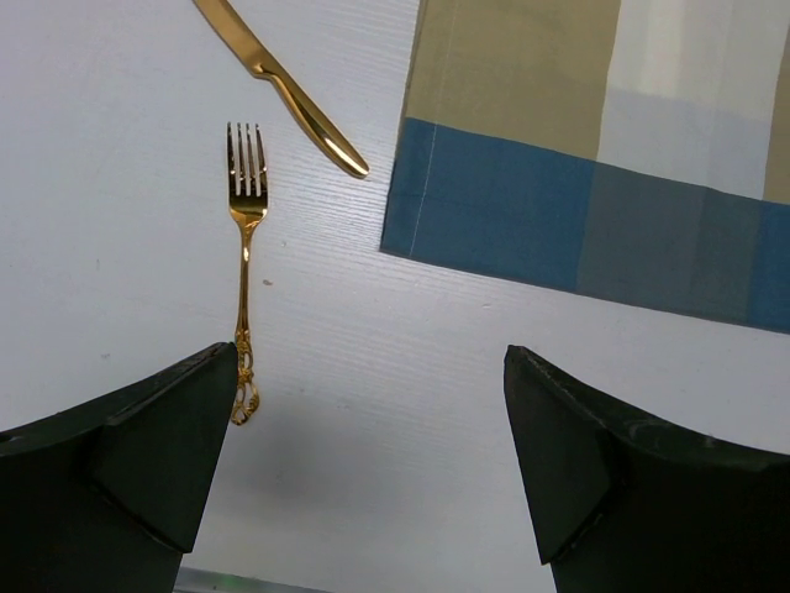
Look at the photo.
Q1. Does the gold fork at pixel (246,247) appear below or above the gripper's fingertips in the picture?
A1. Above

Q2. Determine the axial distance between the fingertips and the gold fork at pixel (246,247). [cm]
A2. 16.0 cm

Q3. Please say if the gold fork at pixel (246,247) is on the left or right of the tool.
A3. Left

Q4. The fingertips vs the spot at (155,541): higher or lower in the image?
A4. Higher

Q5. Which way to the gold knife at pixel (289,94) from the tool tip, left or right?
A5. Left

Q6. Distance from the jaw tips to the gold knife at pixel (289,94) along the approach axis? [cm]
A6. 24.4 cm

